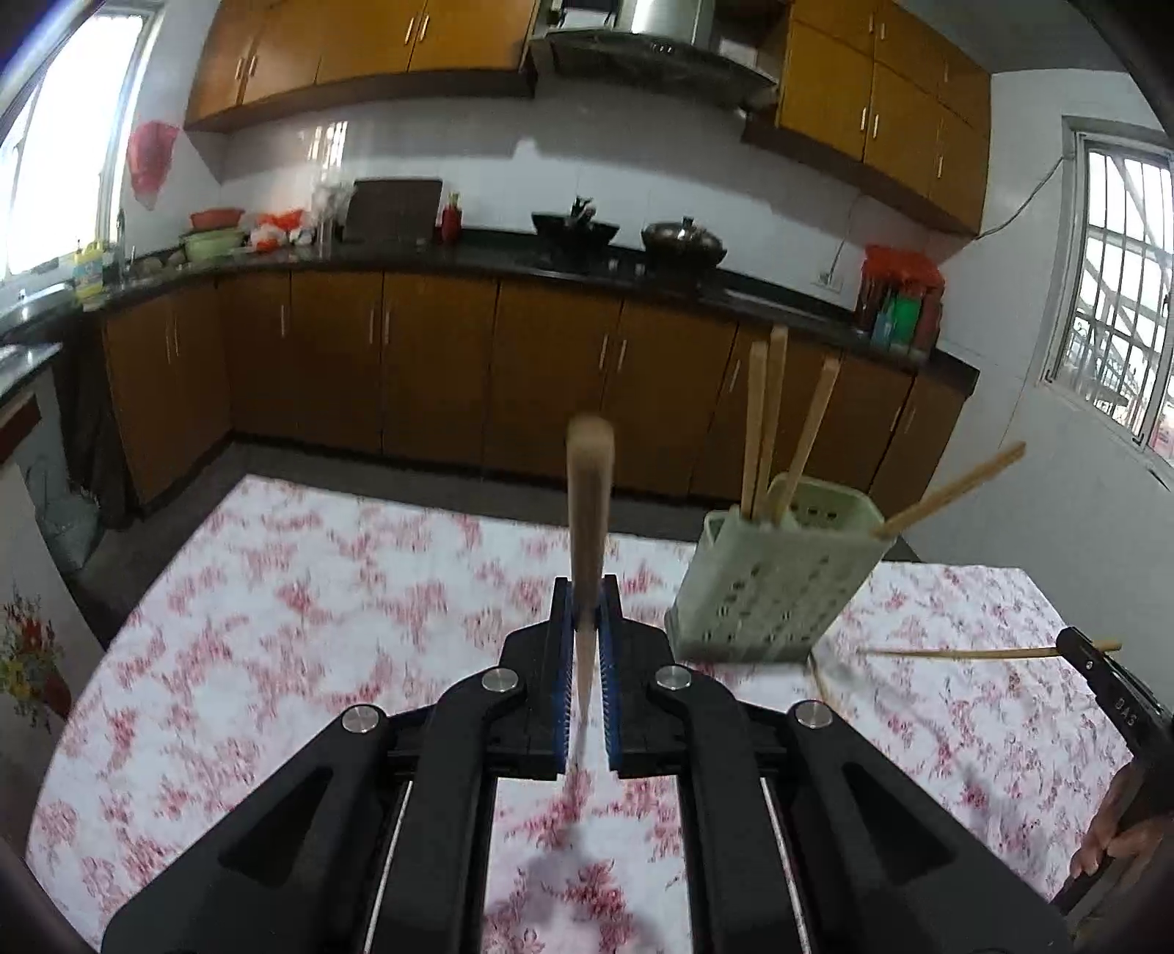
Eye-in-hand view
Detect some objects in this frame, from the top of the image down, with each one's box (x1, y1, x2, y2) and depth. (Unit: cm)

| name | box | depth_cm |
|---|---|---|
| red bottle | [440, 192, 462, 245] | 156.6 |
| metal pot with lid | [641, 216, 727, 269] | 136.2 |
| red plastic bag | [862, 244, 945, 291] | 150.4 |
| light green plastic basket | [666, 478, 893, 662] | 28.8 |

